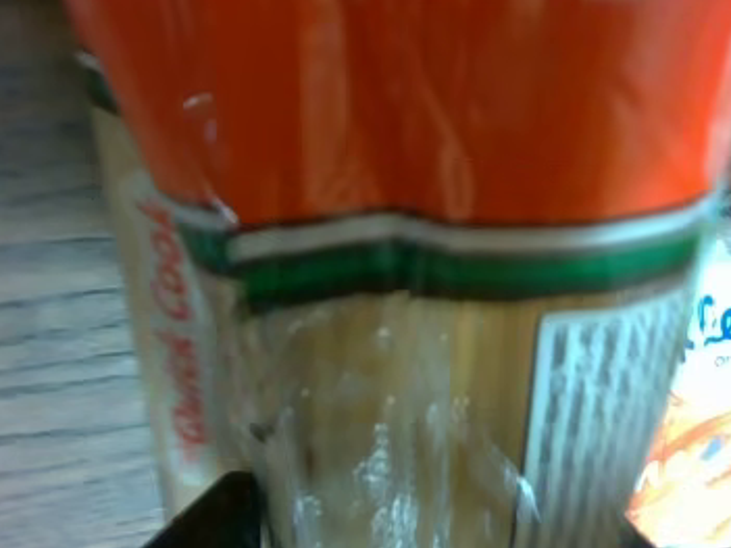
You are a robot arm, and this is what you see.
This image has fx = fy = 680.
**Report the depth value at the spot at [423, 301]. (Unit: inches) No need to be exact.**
Around 3 inches

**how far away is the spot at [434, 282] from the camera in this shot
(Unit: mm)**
Around 78 millimetres

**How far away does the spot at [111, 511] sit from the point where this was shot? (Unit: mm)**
Around 129 millimetres

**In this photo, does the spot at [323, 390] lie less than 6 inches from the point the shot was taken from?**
Yes

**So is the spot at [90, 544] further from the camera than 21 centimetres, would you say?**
No

